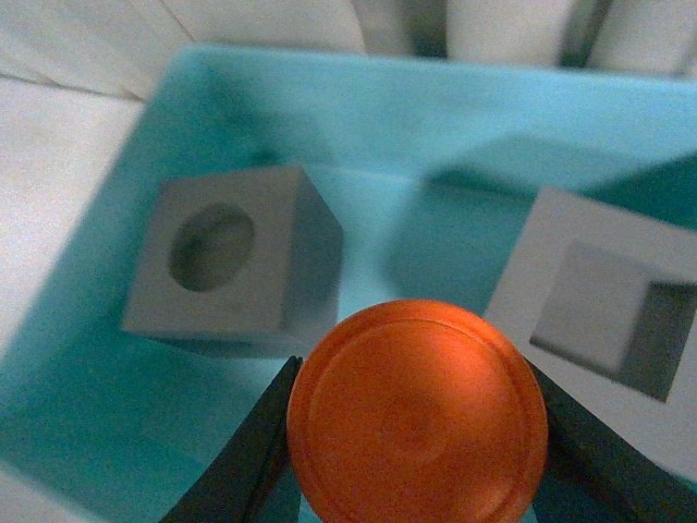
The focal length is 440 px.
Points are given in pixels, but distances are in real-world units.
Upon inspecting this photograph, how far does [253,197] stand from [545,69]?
0.147 meters

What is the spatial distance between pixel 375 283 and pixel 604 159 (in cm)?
14.2

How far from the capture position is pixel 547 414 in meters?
0.075

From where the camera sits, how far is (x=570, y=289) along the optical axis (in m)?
0.172

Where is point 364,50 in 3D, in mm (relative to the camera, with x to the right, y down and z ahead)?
(8, -115, 229)

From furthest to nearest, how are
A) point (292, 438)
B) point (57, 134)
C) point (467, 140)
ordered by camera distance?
point (57, 134) → point (467, 140) → point (292, 438)

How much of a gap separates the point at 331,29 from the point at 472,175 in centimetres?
11.4

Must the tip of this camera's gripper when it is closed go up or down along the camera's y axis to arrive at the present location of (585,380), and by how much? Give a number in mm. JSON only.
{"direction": "down", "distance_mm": 19}

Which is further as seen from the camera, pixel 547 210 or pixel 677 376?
pixel 547 210

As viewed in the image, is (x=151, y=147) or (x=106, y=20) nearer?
(x=151, y=147)

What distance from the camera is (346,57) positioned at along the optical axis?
0.214m

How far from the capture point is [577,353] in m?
0.164

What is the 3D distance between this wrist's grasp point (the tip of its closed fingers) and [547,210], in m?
0.124

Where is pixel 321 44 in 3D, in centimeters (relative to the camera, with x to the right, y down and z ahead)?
(-1.4, -11.9, 23.0)

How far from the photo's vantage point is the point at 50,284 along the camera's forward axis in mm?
205

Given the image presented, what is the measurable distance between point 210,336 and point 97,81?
11.77 inches

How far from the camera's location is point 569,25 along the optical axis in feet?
0.567

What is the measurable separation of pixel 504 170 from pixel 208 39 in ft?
0.625

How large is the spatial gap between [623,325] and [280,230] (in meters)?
0.153

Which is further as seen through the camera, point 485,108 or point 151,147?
point 151,147

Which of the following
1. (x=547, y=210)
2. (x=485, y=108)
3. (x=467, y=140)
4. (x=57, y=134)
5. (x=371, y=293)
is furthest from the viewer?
(x=57, y=134)

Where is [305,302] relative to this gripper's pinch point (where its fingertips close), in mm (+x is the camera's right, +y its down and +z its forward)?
(-30, -4, 122)

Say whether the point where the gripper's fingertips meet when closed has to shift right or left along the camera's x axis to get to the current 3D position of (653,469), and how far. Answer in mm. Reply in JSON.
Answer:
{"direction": "right", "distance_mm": 38}

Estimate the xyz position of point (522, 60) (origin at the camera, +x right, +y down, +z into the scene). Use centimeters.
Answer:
(7.7, -9.2, 19.1)

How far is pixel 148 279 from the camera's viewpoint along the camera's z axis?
22.5 centimetres

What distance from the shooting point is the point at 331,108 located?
25.0 cm

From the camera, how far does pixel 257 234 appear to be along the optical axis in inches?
8.56
